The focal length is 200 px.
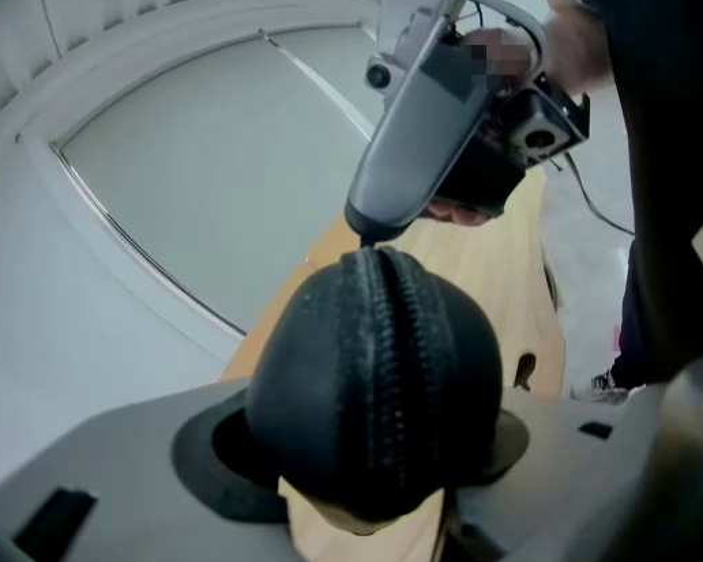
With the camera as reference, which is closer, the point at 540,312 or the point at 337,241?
the point at 540,312

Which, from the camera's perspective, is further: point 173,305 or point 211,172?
point 211,172

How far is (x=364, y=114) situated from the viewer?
4.835ft

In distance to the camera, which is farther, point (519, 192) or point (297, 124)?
point (297, 124)

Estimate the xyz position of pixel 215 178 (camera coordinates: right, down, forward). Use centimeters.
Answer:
(-69.0, -51.4, 86.0)

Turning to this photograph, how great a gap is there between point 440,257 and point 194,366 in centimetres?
95.7

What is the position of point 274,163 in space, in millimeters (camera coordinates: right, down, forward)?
(-445, -673, 1037)

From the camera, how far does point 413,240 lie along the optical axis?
0.842 meters

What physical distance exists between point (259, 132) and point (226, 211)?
0.565 m

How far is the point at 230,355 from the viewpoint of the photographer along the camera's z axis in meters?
0.693

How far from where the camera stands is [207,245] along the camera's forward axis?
82.2 centimetres

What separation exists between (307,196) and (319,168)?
243 millimetres

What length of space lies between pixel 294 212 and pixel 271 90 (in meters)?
0.979

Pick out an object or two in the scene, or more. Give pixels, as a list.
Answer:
- case (372, 364)

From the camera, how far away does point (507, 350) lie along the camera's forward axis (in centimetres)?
30.8

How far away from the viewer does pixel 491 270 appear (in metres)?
0.450

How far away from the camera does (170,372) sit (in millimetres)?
580

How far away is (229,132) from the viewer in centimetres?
90.1
